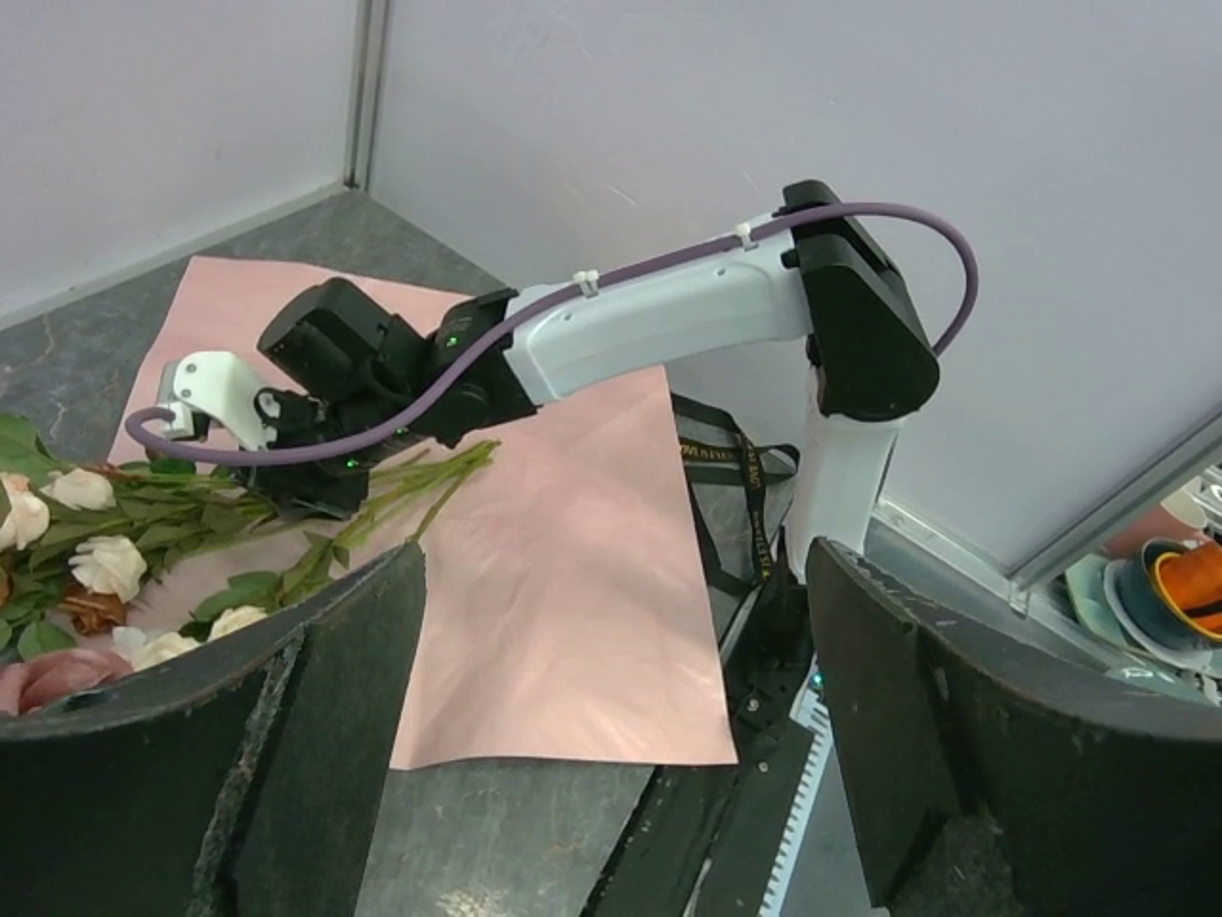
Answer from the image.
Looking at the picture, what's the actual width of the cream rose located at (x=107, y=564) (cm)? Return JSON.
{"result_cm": 4.4}
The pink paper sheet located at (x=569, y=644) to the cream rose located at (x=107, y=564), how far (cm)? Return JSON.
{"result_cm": 34.8}
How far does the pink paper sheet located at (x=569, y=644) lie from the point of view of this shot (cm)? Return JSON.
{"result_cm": 64.8}
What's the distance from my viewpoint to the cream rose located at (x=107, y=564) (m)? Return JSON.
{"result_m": 0.496}
